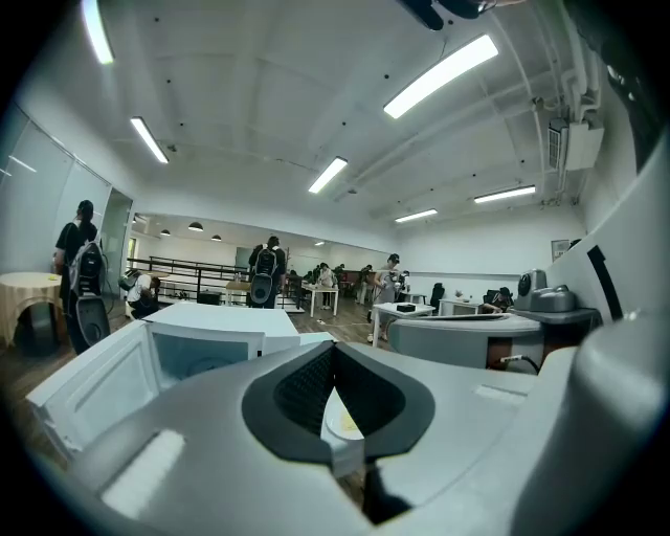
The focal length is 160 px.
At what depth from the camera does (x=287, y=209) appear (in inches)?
153.96

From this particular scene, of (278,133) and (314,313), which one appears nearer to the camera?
(278,133)

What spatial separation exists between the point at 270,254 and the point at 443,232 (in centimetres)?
491.8

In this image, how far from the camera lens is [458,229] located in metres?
3.959

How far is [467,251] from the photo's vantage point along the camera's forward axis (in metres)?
3.708

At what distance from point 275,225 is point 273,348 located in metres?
3.860

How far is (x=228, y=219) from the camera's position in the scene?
3207 millimetres

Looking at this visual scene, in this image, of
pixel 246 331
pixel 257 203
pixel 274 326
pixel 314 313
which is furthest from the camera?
pixel 314 313

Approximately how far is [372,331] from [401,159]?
3.463m

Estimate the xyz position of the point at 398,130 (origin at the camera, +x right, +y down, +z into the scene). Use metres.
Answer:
(1.045, -2.199, 2.020)

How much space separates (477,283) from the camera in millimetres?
3421

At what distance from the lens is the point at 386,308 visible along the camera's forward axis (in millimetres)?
2202

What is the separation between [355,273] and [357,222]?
227.3 cm

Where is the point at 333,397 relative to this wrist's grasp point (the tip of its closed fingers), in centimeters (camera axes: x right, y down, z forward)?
(-1.2, 40.7, 34.1)

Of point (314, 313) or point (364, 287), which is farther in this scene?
point (364, 287)

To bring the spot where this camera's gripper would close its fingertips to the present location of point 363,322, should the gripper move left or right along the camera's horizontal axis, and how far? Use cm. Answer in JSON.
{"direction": "right", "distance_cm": 71.8}

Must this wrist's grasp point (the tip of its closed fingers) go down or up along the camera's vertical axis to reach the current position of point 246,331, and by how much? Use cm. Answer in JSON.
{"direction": "down", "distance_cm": 12.0}

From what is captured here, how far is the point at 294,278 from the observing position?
4480 mm

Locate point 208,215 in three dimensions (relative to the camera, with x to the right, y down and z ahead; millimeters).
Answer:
(-2865, -1127, 2965)

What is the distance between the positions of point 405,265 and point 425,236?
124.9cm

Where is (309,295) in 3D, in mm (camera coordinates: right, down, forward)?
(-898, 1123, 5537)

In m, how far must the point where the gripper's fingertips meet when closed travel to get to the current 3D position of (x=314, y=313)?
4.334

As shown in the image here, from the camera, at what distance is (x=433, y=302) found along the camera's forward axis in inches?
170.26

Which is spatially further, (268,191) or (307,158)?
(268,191)

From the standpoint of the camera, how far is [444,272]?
4.251 metres

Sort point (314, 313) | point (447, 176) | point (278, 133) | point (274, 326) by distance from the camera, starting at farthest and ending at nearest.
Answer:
point (314, 313) → point (447, 176) → point (278, 133) → point (274, 326)

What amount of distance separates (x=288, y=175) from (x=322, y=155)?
3.942ft
